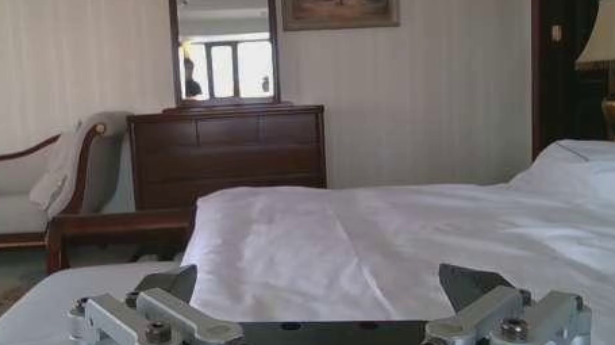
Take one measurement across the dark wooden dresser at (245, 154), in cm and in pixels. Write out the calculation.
Real size ≈ 113.3 cm
Edges: (133, 161), (323, 150)
Apparent size = sqrt((323 - 133)^2 + (161 - 150)^2) = 190 px
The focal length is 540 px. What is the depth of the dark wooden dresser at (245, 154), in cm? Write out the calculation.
Distance from the camera = focal length * real size / apparent size = 540 * 113.3 / 190 = 322.0 cm
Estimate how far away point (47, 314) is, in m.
1.25
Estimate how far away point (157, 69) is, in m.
3.56
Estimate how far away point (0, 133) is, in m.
3.51
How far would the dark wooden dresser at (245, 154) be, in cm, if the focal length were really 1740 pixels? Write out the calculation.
Distance from the camera = focal length * real size / apparent size = 1740 * 113.3 / 190 = 1037.6 cm
